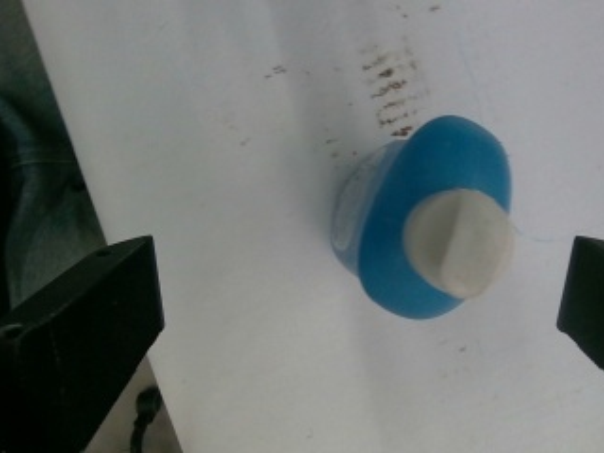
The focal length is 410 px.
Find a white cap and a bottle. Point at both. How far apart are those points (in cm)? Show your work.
White cap: at (457, 231), depth ~ 11.7 cm
Bottle: at (421, 231), depth ~ 12.4 cm
Gap in the image plane ~ 0.8 cm
Depth gap = 12.4 - 11.7 = 0.7 cm
Distance = sqrt(gap in the image plane**2 + depth gap**2) = sqrt(0.8**2 + 0.7**2) = 1.1 cm
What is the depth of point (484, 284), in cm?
11.7
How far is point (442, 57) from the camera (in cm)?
30.9
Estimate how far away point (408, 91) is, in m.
0.31
